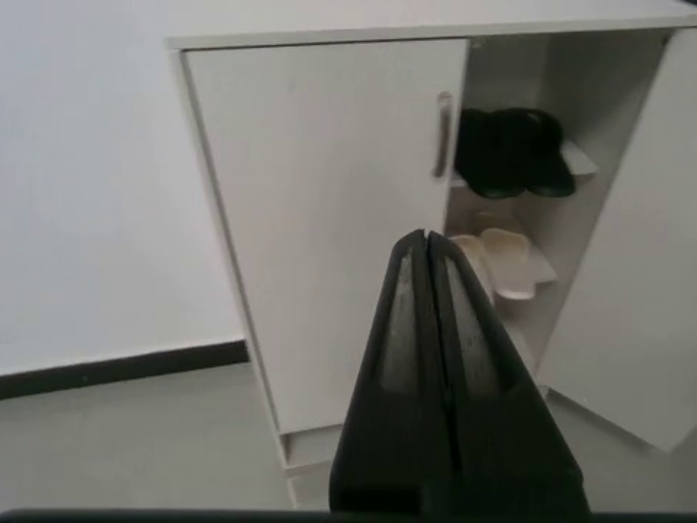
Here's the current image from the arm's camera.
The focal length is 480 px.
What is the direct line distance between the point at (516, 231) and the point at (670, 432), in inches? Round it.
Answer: 16in
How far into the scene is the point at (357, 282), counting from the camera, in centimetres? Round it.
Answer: 57cm
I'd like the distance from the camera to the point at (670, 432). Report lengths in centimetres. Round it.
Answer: 69cm
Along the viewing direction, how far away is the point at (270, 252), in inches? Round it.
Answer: 20in
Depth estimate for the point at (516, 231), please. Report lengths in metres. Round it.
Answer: 0.83m
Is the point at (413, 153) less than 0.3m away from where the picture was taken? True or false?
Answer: False
